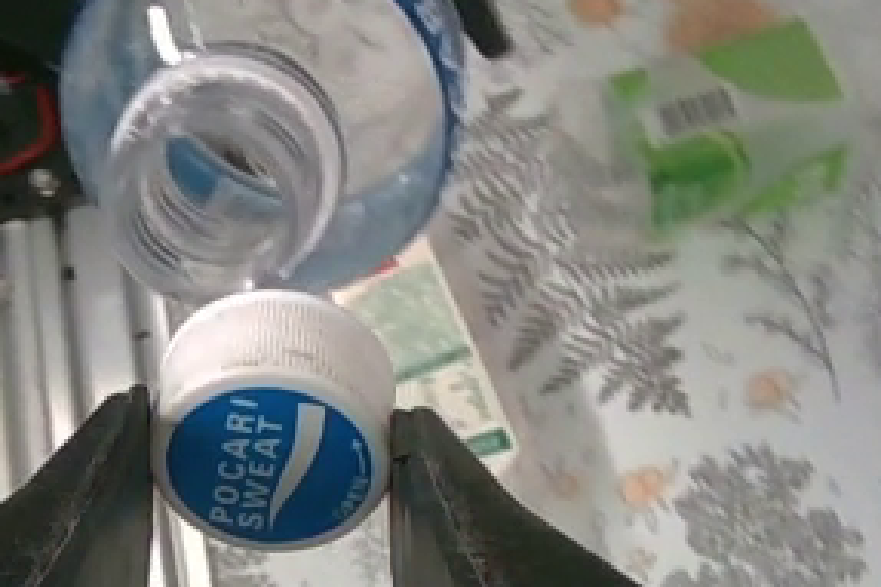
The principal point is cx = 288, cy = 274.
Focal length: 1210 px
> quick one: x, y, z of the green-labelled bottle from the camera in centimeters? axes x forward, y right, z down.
[42.3, 15.5, -5.6]
